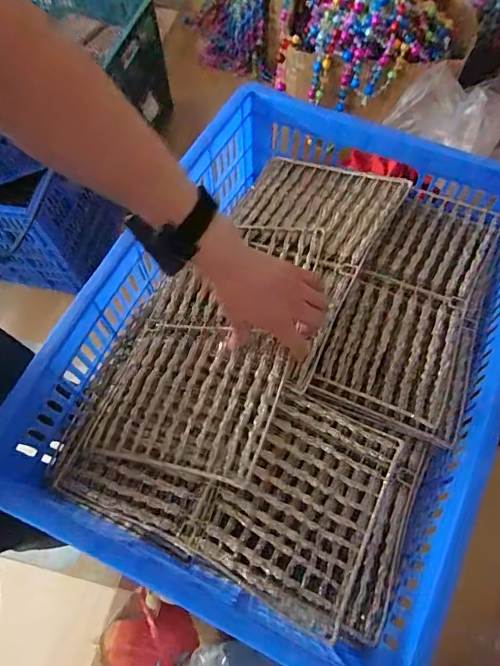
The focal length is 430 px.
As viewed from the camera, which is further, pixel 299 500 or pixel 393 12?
pixel 393 12

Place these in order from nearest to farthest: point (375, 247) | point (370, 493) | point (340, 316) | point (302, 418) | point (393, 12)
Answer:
1. point (370, 493)
2. point (302, 418)
3. point (340, 316)
4. point (375, 247)
5. point (393, 12)

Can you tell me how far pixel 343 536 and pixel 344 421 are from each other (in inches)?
4.87

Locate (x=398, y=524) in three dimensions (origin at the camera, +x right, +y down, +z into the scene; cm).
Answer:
(16.9, 21.8, 47.1)

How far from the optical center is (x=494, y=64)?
134.7 cm

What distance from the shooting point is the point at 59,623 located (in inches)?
42.17

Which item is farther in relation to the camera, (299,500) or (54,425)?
(54,425)

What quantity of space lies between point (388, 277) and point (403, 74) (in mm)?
836

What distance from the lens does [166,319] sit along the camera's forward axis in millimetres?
589

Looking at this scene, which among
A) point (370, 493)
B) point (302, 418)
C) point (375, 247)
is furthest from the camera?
point (375, 247)

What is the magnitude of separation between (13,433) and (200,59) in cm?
218.1

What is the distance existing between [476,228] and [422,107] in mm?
715

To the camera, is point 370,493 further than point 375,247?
No

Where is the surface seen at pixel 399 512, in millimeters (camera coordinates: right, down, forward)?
(171, 207, 476)

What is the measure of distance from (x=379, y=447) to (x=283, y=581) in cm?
17.3

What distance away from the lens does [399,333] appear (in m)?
0.55

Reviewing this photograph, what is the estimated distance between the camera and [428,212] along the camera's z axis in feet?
2.15

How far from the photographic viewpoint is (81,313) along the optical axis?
517 millimetres

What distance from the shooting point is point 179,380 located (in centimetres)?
53.5

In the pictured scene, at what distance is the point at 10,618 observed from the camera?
107.2cm

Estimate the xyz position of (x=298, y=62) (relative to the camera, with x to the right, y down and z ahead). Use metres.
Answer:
(0.129, -0.716, 1.193)

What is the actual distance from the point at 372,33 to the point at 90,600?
1637mm

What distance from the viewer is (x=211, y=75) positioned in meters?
2.15
